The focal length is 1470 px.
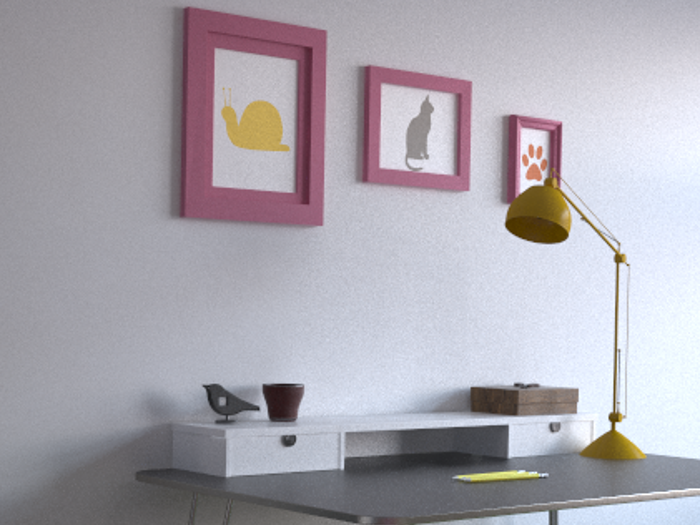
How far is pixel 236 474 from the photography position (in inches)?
116

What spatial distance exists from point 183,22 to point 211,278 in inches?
21.4

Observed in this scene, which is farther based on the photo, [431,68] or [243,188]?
[431,68]

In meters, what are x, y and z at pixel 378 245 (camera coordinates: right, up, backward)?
(0.07, 0.04, -3.46)

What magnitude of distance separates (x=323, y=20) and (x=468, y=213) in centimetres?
62

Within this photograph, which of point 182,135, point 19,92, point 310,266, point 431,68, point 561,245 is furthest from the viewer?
point 561,245

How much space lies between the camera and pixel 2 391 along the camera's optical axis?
2.84 meters

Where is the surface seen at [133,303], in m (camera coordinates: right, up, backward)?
(-0.45, -0.08, -3.03)

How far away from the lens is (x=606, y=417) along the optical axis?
3970 mm

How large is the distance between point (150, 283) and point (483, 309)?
97cm

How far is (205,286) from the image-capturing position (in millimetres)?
3142

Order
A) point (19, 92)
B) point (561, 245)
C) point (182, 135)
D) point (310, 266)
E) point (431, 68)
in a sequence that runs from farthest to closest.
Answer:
point (561, 245)
point (431, 68)
point (310, 266)
point (182, 135)
point (19, 92)

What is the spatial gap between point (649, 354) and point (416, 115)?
3.49 ft

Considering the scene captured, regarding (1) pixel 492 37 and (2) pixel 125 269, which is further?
(1) pixel 492 37

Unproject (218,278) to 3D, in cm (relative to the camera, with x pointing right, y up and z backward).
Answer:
(-28, -3, -317)

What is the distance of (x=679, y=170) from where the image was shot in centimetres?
418

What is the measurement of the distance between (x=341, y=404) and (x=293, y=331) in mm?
221

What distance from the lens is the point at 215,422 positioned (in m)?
3.07

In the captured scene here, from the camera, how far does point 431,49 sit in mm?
3573

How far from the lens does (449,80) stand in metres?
3.59

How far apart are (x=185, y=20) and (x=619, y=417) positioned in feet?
4.58

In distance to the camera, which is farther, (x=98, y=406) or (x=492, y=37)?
(x=492, y=37)

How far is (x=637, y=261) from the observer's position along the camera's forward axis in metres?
4.06
